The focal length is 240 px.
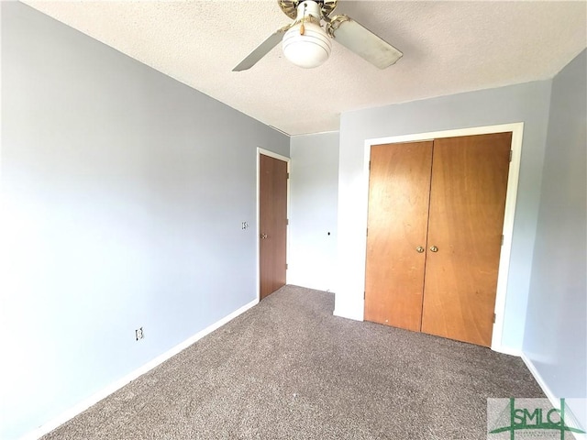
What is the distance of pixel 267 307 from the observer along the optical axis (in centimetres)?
305

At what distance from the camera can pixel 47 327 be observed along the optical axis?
137 cm

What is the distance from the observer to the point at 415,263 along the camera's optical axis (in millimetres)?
2439

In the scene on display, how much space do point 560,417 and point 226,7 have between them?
10.1 feet

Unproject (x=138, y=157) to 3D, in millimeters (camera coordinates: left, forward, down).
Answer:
(1158, 1775, -471)

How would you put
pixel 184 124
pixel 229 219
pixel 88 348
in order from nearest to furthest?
pixel 88 348 → pixel 184 124 → pixel 229 219

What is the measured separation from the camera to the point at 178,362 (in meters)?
1.99

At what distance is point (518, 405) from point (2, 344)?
10.2ft

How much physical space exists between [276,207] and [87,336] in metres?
2.42

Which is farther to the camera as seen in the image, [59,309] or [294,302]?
[294,302]

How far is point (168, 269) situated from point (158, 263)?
0.39 feet

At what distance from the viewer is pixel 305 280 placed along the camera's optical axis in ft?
12.4

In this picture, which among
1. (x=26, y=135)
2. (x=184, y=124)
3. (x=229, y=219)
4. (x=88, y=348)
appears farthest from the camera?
(x=229, y=219)

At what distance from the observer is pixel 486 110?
2.09 meters

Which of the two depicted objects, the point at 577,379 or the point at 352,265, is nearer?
the point at 577,379

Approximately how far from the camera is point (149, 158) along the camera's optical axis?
1.84m

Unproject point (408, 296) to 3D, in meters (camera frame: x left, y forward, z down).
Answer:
(-1.21, 2.50, 0.81)

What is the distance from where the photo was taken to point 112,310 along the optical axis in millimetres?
1663

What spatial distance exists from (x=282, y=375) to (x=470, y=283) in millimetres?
1903

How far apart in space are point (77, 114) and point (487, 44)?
258 cm

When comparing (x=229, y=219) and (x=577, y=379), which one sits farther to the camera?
(x=229, y=219)

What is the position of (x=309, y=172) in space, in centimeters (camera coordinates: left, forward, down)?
(-24, 362, -72)

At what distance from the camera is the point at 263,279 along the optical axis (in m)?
3.30
